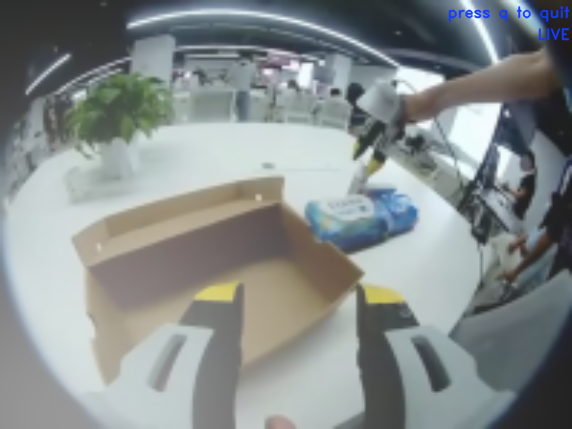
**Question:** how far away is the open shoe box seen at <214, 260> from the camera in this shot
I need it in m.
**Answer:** roughly 0.24 metres

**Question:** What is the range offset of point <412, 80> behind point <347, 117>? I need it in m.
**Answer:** roughly 1.09 metres

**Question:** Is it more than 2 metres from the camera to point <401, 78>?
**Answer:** yes

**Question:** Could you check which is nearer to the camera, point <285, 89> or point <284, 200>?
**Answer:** point <284, 200>

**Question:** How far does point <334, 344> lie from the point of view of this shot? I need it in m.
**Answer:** roughly 0.19 metres

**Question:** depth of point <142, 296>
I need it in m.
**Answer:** roughly 0.18 metres

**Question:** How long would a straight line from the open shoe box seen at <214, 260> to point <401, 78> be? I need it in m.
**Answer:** roughly 6.65 metres

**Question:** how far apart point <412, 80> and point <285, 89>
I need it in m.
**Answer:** roughly 4.32 metres

